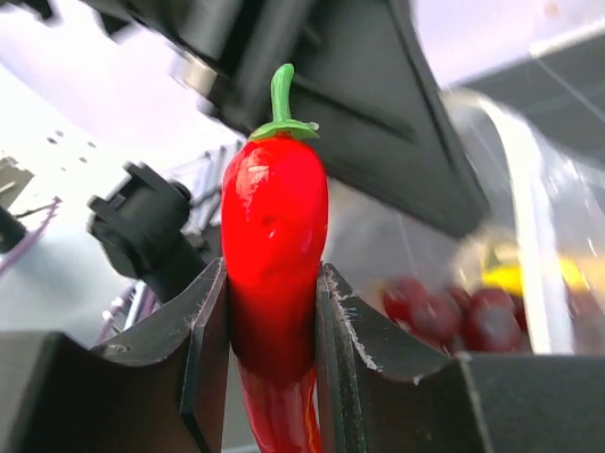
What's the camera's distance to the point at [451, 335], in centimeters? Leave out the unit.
18.8
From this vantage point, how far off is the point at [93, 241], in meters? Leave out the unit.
0.668
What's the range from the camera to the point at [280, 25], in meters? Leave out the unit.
0.137
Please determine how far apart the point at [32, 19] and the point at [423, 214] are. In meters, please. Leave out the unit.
0.642
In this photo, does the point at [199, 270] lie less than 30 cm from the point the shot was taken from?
no
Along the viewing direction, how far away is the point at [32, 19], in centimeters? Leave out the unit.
56.8
